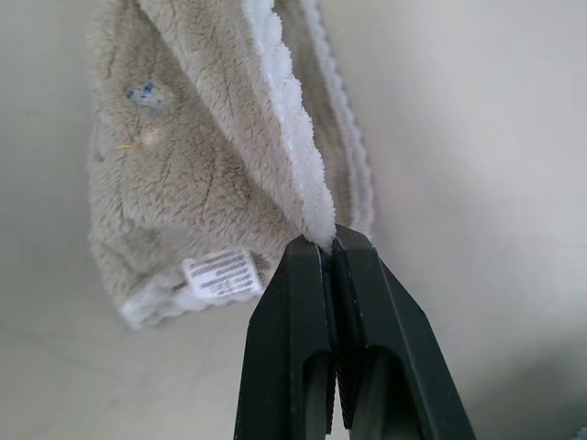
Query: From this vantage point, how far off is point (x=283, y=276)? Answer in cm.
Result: Around 7.1 centimetres
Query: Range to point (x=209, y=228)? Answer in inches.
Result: Around 4.4 inches
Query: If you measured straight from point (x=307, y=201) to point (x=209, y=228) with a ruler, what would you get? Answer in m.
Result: Around 0.041 metres
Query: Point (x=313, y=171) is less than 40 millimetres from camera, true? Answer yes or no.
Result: No
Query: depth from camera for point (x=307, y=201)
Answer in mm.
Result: Around 82 millimetres
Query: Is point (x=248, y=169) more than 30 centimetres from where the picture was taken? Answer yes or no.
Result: No
